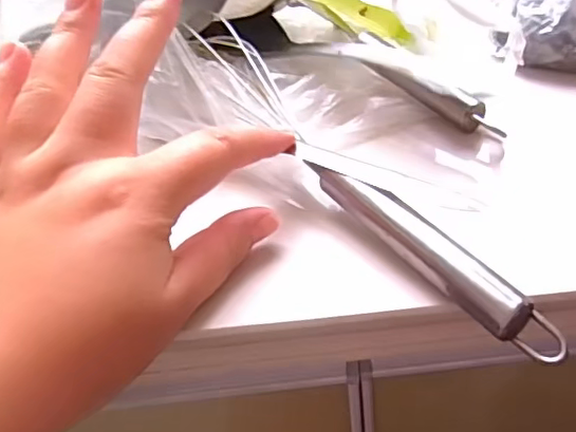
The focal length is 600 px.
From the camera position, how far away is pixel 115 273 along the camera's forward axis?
0.663 ft

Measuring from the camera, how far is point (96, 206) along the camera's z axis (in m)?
0.212

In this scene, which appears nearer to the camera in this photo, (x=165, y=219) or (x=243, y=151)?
(x=165, y=219)

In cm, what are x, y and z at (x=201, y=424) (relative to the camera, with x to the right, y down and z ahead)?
(-9.8, 25.0, 73.9)

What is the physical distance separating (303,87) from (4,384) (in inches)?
8.46

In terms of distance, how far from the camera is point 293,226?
10.67 inches

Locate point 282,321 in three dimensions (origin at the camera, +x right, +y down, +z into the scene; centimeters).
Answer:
(-0.1, 4.2, 23.8)

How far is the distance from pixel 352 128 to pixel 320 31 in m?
0.124

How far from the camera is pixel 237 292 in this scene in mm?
245

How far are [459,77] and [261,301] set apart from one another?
198 mm

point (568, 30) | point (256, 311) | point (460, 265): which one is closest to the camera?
point (460, 265)

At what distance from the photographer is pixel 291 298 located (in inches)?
9.66

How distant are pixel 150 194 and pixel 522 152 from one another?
0.650ft

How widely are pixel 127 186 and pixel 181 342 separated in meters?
0.060

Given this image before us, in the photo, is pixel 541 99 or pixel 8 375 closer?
pixel 8 375

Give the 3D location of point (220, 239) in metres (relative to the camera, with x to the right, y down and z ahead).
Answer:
(-0.025, 0.009, 0.241)

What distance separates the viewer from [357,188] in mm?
256

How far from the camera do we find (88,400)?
0.203 metres

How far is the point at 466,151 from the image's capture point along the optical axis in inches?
12.20

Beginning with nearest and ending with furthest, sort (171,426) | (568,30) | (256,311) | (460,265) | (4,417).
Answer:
(4,417)
(460,265)
(256,311)
(568,30)
(171,426)

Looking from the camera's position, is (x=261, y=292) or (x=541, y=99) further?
(x=541, y=99)

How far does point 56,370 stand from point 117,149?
8.2 cm

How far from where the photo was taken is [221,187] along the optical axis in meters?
0.295
